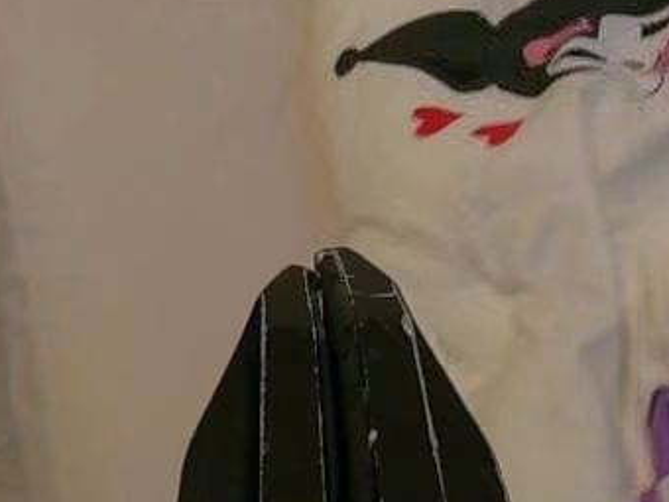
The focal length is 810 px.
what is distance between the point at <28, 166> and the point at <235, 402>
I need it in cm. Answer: Looks like 49.2 cm.
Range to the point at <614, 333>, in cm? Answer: Close to 32.6 cm.
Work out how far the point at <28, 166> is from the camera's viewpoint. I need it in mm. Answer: The depth is 523 mm.
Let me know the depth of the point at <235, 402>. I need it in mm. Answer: 78 mm or so.
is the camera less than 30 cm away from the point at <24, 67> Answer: Nope
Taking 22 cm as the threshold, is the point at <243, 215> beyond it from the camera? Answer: Yep
